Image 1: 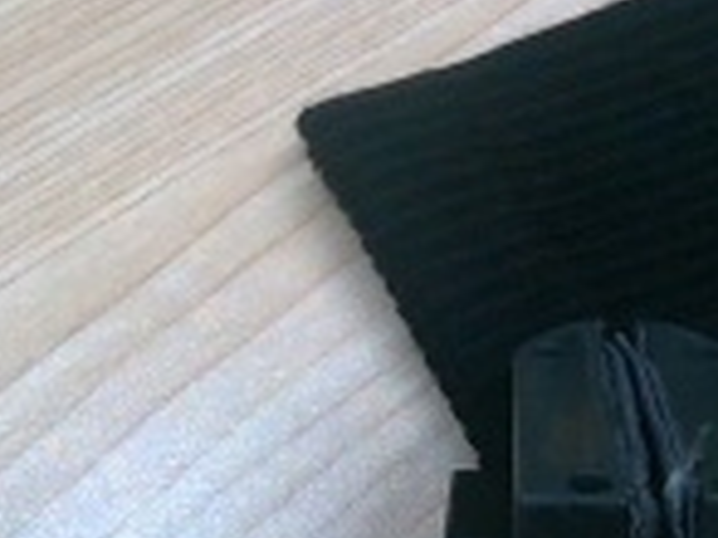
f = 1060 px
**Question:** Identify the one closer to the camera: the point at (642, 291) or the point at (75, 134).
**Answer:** point at (642, 291)

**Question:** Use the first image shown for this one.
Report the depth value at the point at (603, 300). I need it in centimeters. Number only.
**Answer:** 10.7

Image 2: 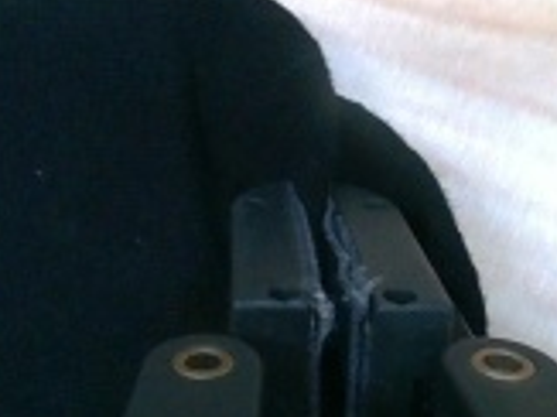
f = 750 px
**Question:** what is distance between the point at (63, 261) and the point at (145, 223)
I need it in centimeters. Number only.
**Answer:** 1.3

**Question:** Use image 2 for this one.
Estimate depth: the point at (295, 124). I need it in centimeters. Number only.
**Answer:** 10.2

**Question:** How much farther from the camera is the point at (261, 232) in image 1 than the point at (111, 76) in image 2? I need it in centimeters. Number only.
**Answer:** 2.2

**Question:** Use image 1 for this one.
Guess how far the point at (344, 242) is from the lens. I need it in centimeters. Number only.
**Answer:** 12.9

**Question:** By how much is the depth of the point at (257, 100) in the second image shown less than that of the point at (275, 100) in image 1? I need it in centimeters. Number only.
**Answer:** 4.1

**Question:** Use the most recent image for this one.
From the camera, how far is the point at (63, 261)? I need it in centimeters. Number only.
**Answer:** 10.3

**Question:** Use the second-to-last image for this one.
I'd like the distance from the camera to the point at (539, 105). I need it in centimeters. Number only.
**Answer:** 12.5

